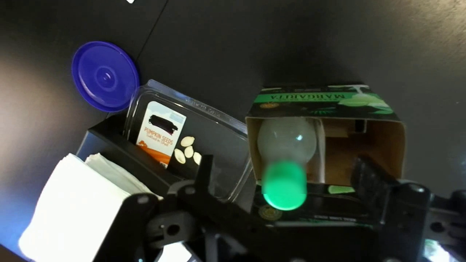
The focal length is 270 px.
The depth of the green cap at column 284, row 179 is 16.2 centimetres.
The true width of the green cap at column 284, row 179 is 2.7 centimetres.
